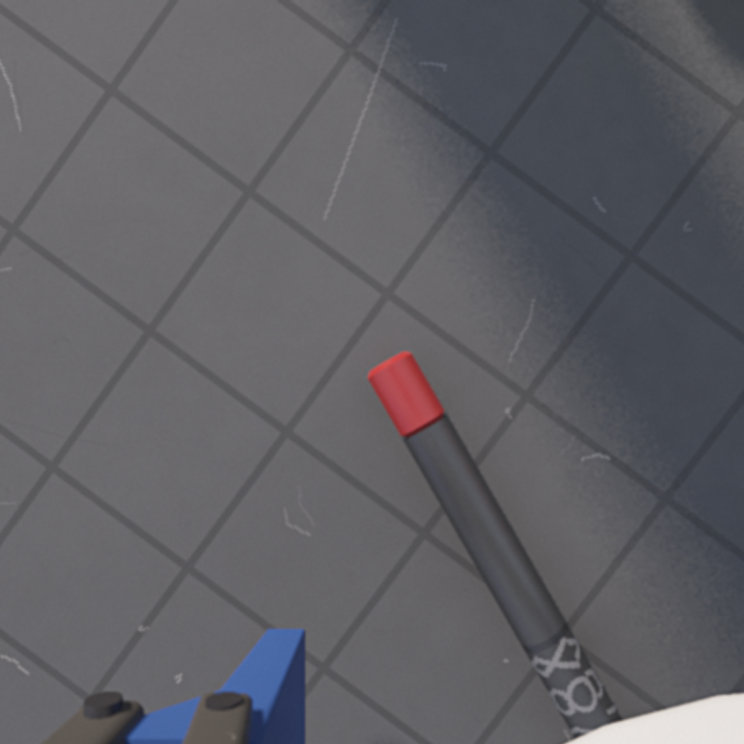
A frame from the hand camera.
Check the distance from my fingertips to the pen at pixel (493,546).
0.026 m, roughly.

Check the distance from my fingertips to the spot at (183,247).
0.108 m, roughly.

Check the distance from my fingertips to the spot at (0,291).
0.130 m, roughly.

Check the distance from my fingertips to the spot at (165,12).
0.148 m, roughly.

